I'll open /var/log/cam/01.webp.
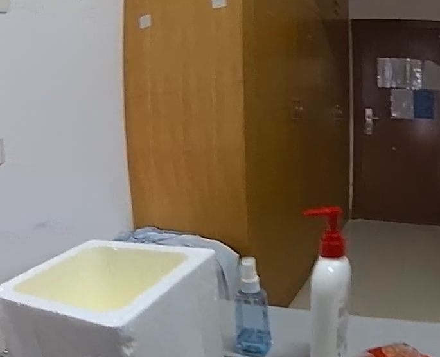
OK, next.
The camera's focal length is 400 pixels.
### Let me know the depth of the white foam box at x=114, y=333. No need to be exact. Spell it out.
twenty-six centimetres

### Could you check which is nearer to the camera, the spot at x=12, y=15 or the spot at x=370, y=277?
the spot at x=12, y=15

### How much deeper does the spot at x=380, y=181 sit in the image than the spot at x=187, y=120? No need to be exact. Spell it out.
two hundred four centimetres

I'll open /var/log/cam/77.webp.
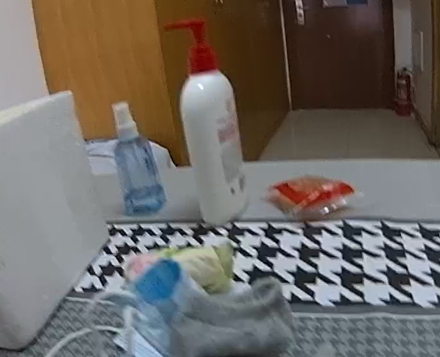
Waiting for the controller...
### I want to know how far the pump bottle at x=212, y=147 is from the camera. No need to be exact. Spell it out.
thirty-six centimetres

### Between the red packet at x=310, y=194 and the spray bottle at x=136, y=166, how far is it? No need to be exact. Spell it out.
nineteen centimetres

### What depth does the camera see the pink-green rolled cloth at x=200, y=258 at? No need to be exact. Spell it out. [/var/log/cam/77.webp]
twenty-seven centimetres

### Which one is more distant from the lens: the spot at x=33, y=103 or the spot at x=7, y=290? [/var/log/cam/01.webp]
the spot at x=33, y=103

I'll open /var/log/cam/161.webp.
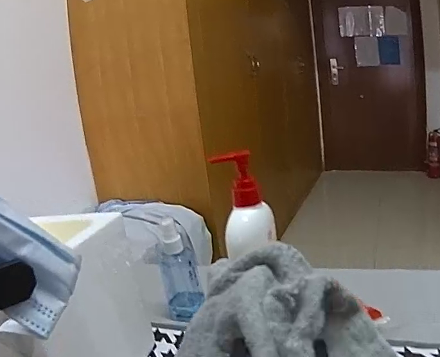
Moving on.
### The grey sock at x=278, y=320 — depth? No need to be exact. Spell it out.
eleven centimetres

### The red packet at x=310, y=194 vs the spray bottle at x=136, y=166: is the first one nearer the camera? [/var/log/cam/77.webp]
yes

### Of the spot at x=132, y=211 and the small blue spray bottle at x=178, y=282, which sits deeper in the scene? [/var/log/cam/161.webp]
the spot at x=132, y=211

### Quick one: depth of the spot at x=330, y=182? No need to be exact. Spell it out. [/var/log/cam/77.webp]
thirty-seven centimetres

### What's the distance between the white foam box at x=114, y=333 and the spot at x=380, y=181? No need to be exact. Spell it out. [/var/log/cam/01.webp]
three hundred seventy-seven centimetres

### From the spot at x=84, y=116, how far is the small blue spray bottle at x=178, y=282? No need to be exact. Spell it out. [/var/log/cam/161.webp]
one hundred forty-two centimetres

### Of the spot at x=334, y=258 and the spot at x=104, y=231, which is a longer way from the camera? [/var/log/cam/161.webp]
the spot at x=334, y=258

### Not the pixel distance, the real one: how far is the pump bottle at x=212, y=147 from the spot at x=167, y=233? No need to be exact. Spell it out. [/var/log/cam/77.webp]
ten centimetres

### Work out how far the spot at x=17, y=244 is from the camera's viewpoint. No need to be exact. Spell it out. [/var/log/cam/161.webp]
sixteen centimetres

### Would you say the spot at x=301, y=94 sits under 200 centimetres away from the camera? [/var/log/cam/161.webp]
no

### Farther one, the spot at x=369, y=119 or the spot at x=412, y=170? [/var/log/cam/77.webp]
the spot at x=369, y=119

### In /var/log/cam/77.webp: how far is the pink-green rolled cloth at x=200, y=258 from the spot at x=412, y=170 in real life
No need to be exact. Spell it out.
thirty-one centimetres

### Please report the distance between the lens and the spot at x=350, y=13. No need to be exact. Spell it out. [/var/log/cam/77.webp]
three hundred thirty-four centimetres

